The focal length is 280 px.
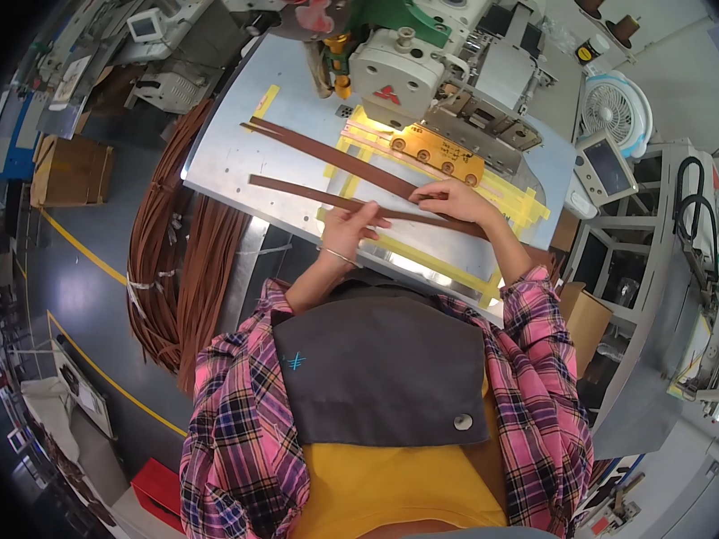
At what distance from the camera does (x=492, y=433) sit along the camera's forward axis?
181 mm

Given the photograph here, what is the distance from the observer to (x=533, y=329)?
327 mm

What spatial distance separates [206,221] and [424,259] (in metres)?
0.63

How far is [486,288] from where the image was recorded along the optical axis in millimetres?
518

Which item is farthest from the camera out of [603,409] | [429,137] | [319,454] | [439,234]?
[603,409]

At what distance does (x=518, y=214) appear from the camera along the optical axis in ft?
1.63

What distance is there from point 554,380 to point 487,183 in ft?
1.30

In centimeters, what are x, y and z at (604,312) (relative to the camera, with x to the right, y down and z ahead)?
(98.2, 17.1, 77.7)

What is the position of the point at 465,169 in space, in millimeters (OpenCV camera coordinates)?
(196, -190, 467)

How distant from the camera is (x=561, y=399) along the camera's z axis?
8.38 inches

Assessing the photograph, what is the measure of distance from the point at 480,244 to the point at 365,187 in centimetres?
25.5

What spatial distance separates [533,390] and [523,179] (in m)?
0.45

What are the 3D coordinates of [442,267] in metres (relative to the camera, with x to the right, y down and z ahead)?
(0.160, -0.005, 0.519)

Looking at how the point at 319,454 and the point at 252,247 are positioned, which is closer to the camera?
the point at 319,454

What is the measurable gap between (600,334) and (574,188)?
653mm

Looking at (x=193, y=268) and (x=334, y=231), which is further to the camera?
(x=193, y=268)

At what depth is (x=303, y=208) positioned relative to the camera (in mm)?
512

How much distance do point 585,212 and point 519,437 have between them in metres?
0.76

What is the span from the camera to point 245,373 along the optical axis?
0.22 metres

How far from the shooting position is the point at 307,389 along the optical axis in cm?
22.1

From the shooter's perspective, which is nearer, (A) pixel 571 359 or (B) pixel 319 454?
(B) pixel 319 454

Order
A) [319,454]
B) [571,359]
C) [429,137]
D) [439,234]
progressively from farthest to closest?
[439,234]
[429,137]
[571,359]
[319,454]

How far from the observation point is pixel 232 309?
820 millimetres
